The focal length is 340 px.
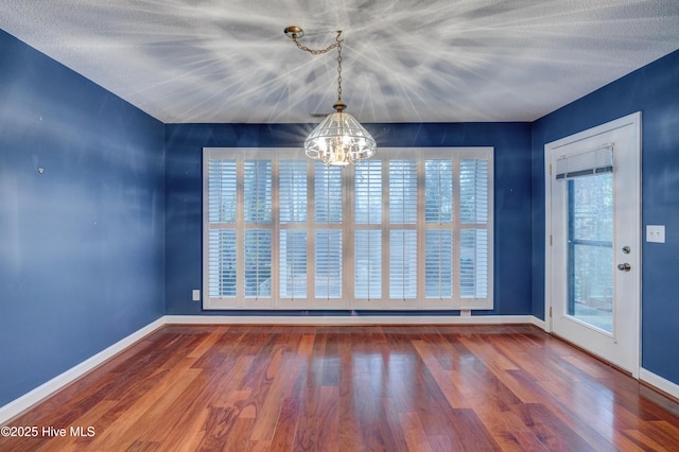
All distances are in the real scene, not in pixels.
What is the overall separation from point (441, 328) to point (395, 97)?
8.44 ft

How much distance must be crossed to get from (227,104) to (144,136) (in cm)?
106

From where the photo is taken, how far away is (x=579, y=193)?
3.33m

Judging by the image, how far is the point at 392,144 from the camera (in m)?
4.06

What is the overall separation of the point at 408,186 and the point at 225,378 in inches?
108

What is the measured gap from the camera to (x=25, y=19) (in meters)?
2.02

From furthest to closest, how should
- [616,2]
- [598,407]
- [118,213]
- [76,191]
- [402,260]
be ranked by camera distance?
[402,260] → [118,213] → [76,191] → [598,407] → [616,2]

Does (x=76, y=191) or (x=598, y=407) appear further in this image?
(x=76, y=191)

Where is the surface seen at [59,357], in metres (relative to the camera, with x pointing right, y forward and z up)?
(-2.10, 2.55, -0.98)

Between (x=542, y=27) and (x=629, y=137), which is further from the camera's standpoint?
(x=629, y=137)

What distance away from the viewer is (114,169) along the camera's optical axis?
320cm

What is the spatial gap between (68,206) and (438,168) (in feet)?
11.8

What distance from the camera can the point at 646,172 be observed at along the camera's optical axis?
8.59 ft

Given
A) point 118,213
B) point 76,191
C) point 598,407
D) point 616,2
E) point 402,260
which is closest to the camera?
point 616,2

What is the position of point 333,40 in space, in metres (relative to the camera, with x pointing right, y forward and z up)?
(-0.04, 2.25, 1.22)

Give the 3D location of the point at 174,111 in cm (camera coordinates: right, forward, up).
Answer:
(-178, 368, 123)

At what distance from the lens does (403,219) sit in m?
4.00

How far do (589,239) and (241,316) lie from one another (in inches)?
147

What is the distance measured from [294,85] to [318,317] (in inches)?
101

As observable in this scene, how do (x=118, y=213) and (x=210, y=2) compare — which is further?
(x=118, y=213)

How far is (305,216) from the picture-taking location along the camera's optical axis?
13.2ft

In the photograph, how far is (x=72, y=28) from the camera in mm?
2104

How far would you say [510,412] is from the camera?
2213 mm
